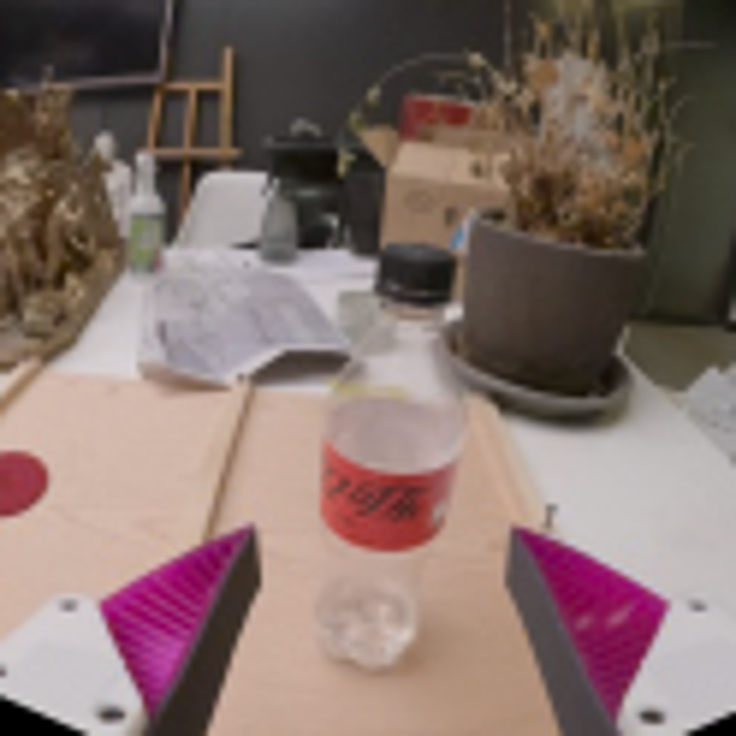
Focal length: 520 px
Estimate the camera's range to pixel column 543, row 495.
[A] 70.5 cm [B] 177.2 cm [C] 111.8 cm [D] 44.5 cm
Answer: D
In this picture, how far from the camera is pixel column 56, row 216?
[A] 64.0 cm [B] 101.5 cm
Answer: A
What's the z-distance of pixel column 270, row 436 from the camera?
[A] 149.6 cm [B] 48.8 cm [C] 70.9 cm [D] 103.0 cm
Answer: B
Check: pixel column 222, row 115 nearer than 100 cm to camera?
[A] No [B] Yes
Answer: A
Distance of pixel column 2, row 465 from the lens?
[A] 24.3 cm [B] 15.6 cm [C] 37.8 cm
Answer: C
